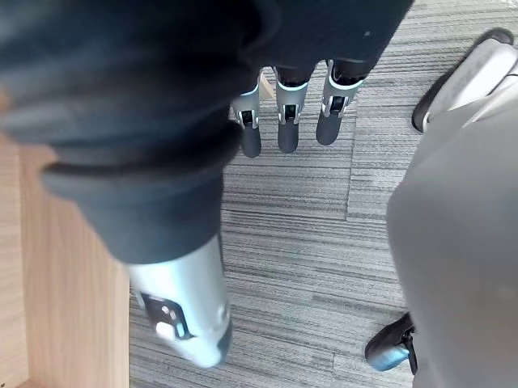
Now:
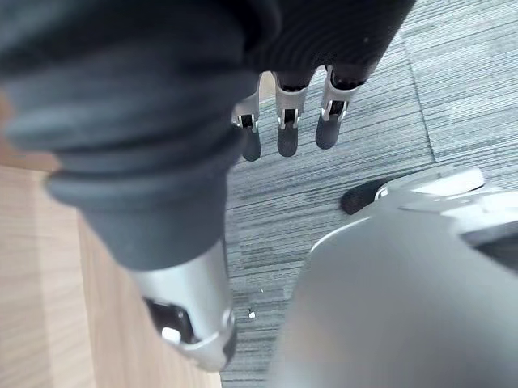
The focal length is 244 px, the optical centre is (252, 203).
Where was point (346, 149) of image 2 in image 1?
[276, 182]
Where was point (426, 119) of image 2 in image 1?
[351, 178]
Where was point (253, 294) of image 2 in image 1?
hidden
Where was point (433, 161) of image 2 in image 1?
[344, 219]
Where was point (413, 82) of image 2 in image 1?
[353, 138]
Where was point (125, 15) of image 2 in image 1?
on the gripper
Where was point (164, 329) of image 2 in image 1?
on the gripper
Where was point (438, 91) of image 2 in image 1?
[371, 155]
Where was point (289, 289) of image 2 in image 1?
hidden
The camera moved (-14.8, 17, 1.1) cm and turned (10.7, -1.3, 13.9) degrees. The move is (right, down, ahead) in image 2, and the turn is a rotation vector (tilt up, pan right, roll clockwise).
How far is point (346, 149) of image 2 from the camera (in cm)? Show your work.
In image 1: (276, 182)
Lens distortion: small
Corrected for the turn = (276, 182) rotated by (-10.7, 1.3, -13.9) degrees = (281, 221)
Shift in y = 221 - 149 = 72 px
Pixels from centre = 221 - 203 = 18 px
Depth = (focal length * move down - pixels from centre * move ahead) / shift = (244 * 17 - 18 * 1.1) / 72 = (4148 - 19.8) / 72 = 4128.2 / 72 = 57.3 cm
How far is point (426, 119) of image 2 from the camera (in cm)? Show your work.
In image 1: (351, 178)
Lens distortion: small
Corrected for the turn = (351, 178) rotated by (-10.7, 1.3, -13.9) degrees = (353, 200)
Shift in y = 200 - 119 = 81 px
Pixels from centre = 200 - 203 = -3 px
Depth = (focal length * move down - pixels from centre * move ahead) / shift = (244 * 17 - (-3) * 1.1) / 81 = (4148 - (-3.3)) / 81 = 4151.3 / 81 = 51.3 cm
